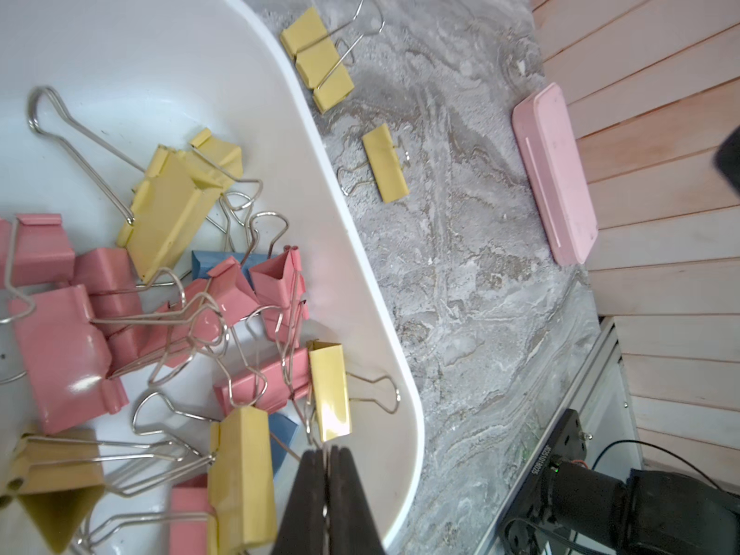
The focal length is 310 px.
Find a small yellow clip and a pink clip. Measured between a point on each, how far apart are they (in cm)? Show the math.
Small yellow clip: pixel (239, 475), depth ≈ 13.3 cm
Pink clip: pixel (67, 357), depth ≈ 11.2 cm
Difference across the image ≈ 7.7 cm
Depth difference = 13.3 - 11.2 = 2.1 cm
Distance = √(difference across the image² + depth difference²) = √(7.7² + 2.1²) = 8.0 cm
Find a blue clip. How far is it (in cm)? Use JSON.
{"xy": [283, 428], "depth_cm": 17.8}
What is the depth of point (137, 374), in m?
0.147
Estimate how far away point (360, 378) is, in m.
0.173
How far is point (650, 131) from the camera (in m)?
0.411
